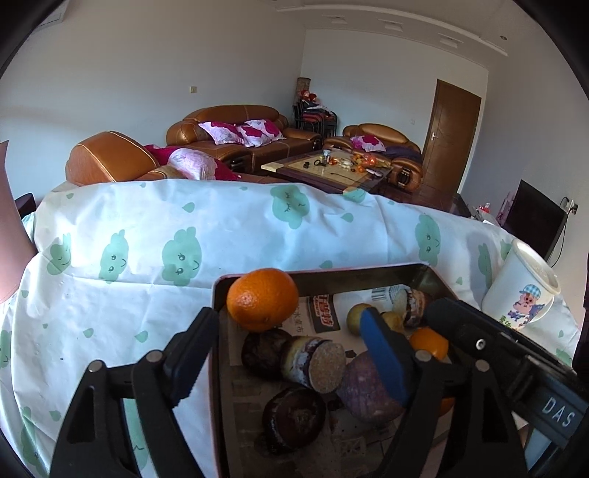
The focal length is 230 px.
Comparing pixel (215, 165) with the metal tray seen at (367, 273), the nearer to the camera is the metal tray seen at (367, 273).
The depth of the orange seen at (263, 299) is 129 millimetres.
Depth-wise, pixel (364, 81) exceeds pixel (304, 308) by 2889 millimetres.
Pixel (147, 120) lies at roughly 1738 millimetres from the camera.
